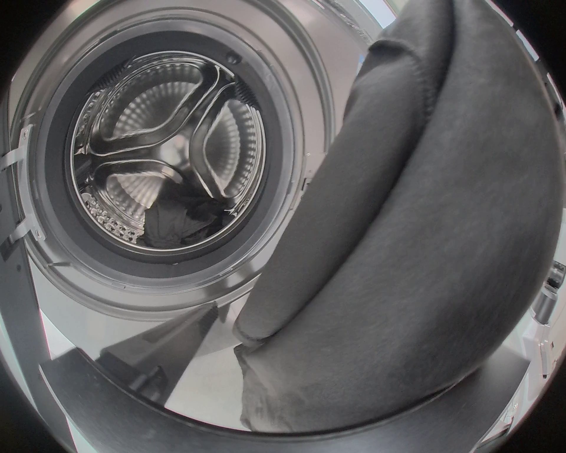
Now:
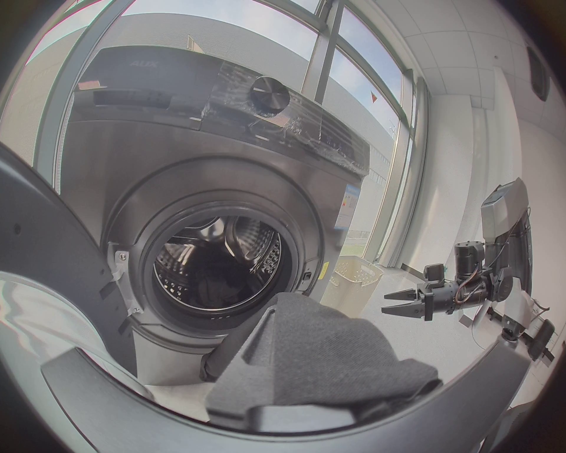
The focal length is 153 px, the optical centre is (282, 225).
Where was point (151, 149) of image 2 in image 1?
out of view
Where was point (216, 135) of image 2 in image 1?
out of view
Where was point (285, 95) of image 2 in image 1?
out of view
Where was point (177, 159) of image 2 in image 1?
out of view
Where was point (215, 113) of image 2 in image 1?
out of view
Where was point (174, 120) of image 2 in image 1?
out of view
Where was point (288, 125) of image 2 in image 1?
out of view
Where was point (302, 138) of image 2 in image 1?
out of view
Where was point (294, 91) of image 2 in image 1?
out of view
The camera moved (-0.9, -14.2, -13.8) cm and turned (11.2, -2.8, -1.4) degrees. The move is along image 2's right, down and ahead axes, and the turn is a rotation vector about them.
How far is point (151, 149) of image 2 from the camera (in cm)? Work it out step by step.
Match in image 1: out of view, so can't triangulate
Depth ≈ 14.1 cm
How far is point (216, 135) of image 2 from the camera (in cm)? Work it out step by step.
Match in image 1: out of view, so can't triangulate
Depth ≈ 17.4 cm
